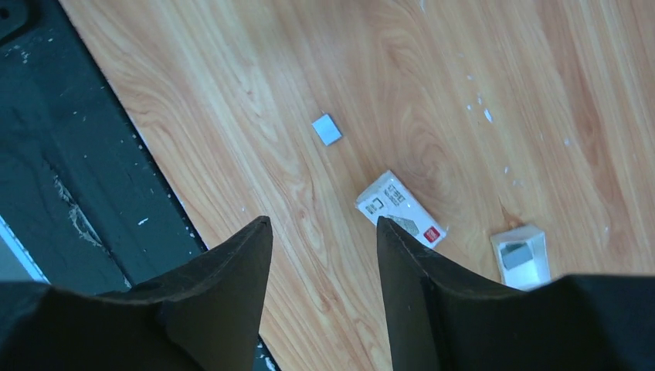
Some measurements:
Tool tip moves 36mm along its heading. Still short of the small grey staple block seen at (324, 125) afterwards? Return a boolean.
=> true
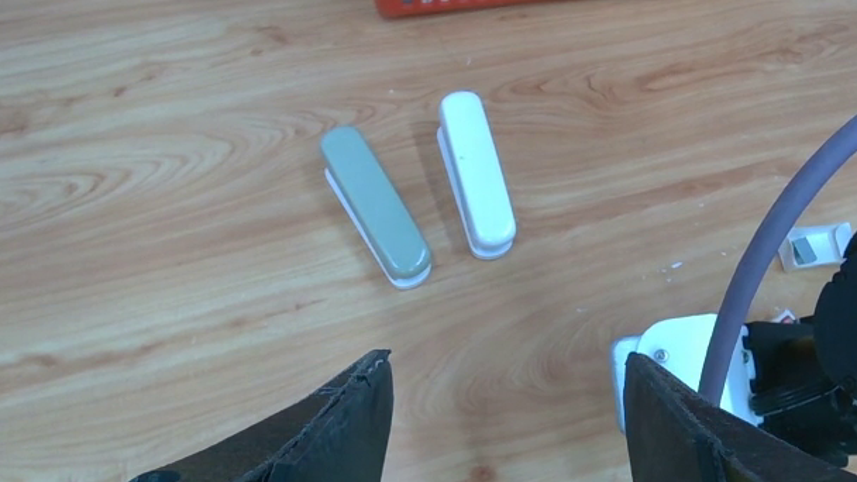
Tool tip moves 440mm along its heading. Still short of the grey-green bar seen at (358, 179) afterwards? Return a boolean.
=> false
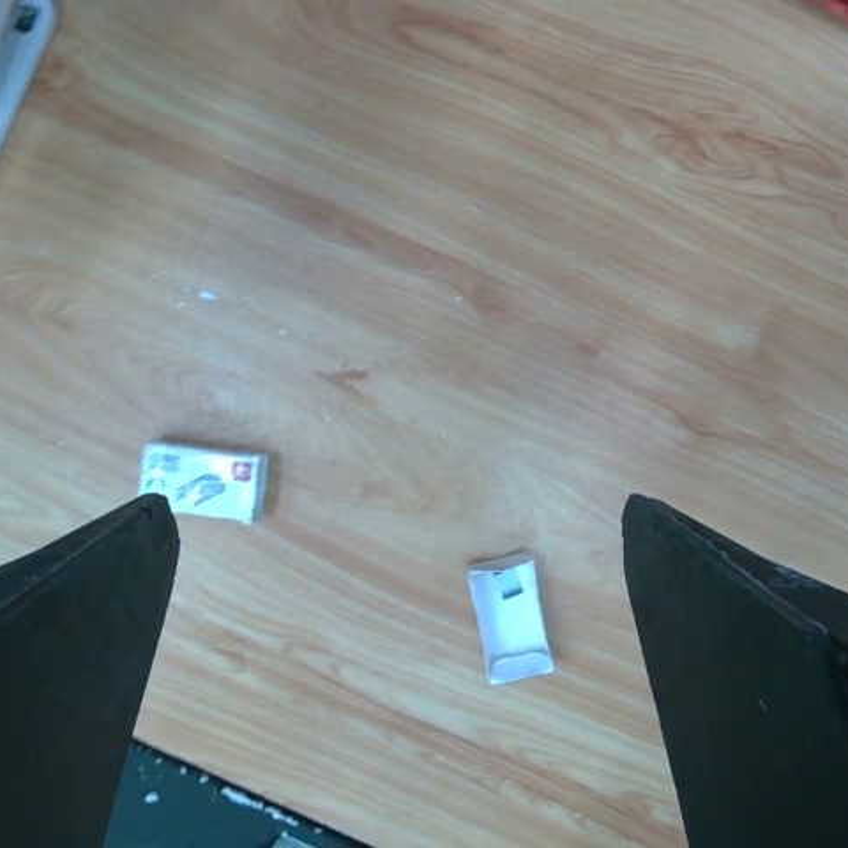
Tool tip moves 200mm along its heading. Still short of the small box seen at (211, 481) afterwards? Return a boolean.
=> false
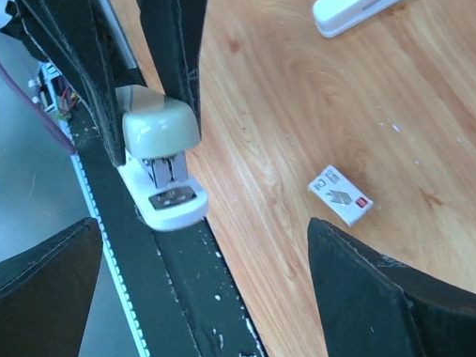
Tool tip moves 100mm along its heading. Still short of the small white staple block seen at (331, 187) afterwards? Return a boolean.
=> true
